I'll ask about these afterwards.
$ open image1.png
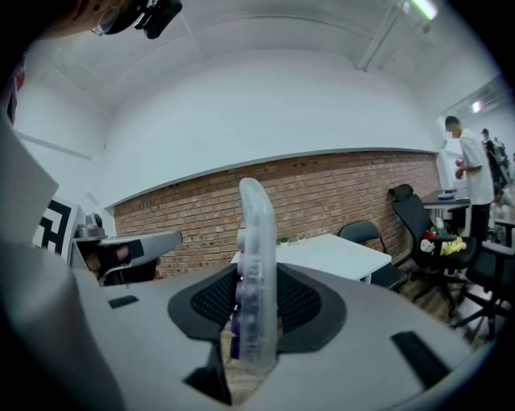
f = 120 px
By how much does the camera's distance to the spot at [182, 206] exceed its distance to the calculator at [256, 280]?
35.2 inches

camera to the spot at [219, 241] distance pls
37.7 inches

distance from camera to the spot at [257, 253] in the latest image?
3.8 inches

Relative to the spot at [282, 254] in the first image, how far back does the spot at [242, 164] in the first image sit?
5.0 inches

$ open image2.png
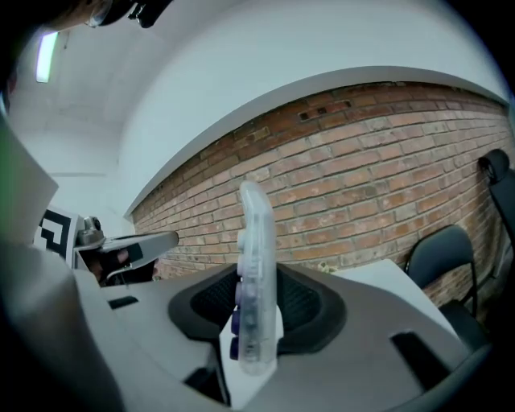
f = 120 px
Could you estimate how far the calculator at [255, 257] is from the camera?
3.7 inches

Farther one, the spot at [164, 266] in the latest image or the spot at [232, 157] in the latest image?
The spot at [164, 266] in the latest image

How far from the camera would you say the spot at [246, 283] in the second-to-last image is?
3.6 inches

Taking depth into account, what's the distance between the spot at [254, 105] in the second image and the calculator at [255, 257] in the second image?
18.6 inches

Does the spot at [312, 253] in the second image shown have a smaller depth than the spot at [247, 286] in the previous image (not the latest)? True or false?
False

